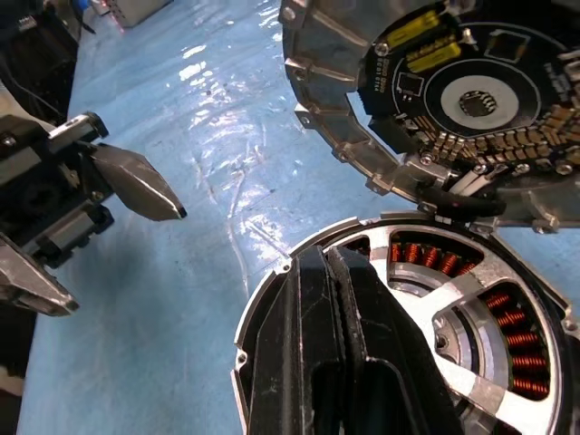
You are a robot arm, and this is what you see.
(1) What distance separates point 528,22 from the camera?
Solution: Looks like 6.7 centimeters.
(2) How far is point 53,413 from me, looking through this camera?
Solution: Roughly 16.5 centimeters from the viewpoint.
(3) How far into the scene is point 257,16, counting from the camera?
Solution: That's 44.3 centimeters.
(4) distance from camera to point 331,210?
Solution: Maybe 19.3 centimeters.
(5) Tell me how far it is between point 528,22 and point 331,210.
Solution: Estimated: 13.1 centimeters.
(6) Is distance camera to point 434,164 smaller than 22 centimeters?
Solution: Yes
